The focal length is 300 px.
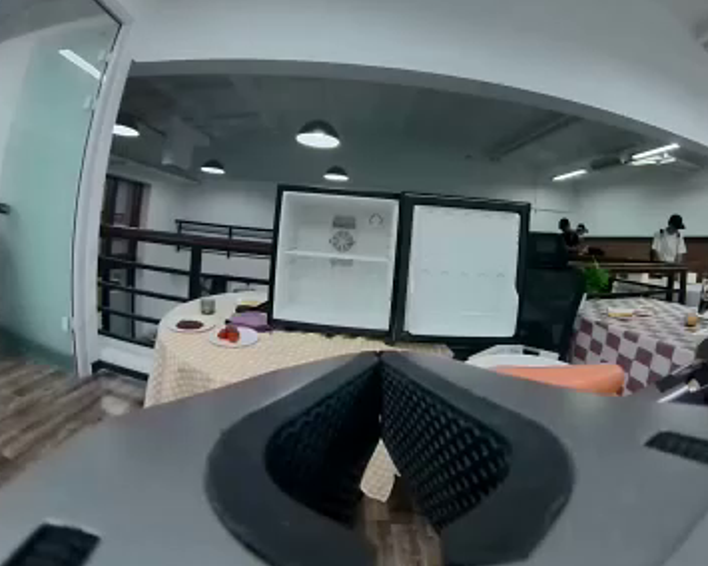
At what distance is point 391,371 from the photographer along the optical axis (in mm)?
106

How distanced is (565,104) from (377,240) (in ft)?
6.024

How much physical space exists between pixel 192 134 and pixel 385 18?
4129 millimetres

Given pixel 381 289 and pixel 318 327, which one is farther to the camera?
pixel 381 289

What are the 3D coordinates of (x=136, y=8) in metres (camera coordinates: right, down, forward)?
(-1.574, -1.732, 1.278)

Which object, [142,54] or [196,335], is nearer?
[196,335]

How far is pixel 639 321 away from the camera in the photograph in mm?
1107

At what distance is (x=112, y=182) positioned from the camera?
15.900 ft

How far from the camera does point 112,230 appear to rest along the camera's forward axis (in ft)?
5.899

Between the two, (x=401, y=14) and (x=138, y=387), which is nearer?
(x=401, y=14)

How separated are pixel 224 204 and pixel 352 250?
5.521 meters

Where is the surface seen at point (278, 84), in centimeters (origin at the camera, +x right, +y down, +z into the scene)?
(-98.5, -235.9, 310.5)

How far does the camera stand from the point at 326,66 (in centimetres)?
155.0

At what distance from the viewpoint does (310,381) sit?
9.4cm

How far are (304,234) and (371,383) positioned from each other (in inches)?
40.90

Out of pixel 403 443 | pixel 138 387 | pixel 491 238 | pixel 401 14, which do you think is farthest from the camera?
pixel 138 387

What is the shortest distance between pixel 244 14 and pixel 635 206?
24.104 ft

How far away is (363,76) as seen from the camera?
5.330 feet

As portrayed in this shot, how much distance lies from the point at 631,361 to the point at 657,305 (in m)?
0.732

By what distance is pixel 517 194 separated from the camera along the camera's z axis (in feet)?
16.325

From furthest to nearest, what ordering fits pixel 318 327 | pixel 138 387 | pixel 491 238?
pixel 138 387 > pixel 318 327 > pixel 491 238

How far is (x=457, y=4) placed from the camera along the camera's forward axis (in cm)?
139.0

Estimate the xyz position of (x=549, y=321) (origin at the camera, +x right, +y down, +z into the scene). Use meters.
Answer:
(0.843, 0.206, 1.193)
